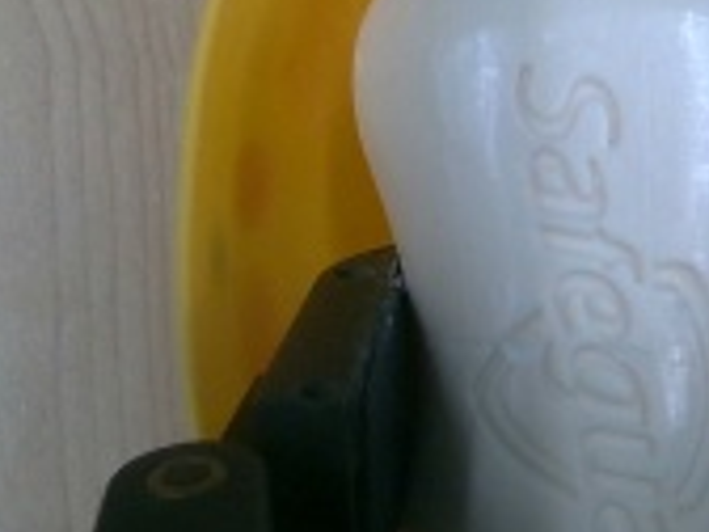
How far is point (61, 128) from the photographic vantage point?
0.497ft

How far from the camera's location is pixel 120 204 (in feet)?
0.49

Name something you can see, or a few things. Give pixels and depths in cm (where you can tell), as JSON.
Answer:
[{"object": "white soap bar", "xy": [605, 276], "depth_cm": 7.3}, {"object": "yellow dish", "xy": [267, 149]}]

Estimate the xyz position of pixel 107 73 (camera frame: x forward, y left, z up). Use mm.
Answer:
(151, 37, 30)

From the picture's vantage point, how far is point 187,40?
14.9 cm

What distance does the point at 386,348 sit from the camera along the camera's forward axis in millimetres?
80

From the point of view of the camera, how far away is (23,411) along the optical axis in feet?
0.50

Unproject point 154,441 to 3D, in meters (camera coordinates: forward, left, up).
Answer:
(0.149, 0.030, -0.027)

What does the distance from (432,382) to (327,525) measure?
17 millimetres

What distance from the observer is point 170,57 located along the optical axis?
0.491ft

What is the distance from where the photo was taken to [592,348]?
7.3 cm

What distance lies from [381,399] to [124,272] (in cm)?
8.2

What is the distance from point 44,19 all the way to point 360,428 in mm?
106

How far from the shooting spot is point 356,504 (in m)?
0.07

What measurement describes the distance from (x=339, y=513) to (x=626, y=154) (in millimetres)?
36
